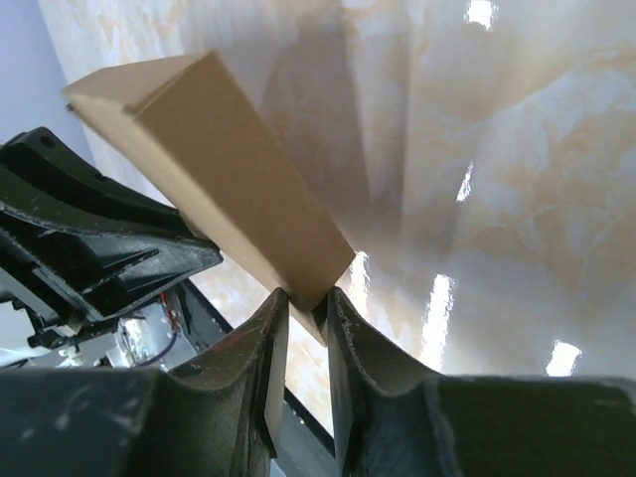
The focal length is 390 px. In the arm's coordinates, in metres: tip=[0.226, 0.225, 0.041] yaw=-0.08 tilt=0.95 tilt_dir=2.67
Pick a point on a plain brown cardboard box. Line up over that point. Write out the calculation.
Plain brown cardboard box: at (177, 114)
Where the gripper would land: (308, 294)
Error right in the image ~ -0.008 m
Error up in the image ~ 0.072 m
Image right, in the arm's axes = (cos(yaw), sin(yaw)) = (cos(-0.08), sin(-0.08)) = (0.997, -0.080)
Image up, in the arm's axes = (-sin(yaw), cos(yaw)) = (0.080, 0.997)
Move = error right * image right + error up * image up = -0.008 * (0.997, -0.080) + 0.072 * (0.080, 0.997) = (-0.002, 0.072) m
Target = tip + move = (0.226, 0.225) + (-0.002, 0.072) = (0.224, 0.297) m
Distance to move = sqrt((-0.002)**2 + 0.072**2) = 0.072 m
Lined up already (within 0.02 m)? 0.072 >= 0.02, so no
